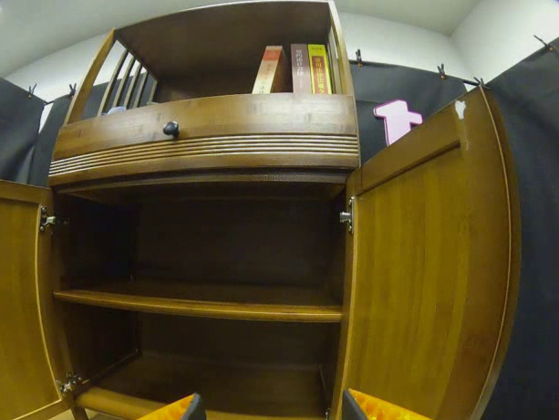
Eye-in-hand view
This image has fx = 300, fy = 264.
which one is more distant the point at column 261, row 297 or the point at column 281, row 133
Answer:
point at column 261, row 297
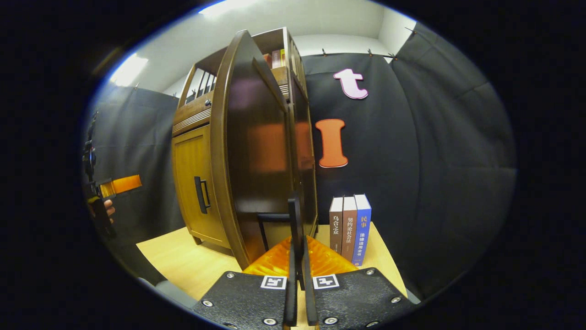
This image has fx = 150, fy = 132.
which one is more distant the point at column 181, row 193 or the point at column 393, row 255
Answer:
point at column 393, row 255
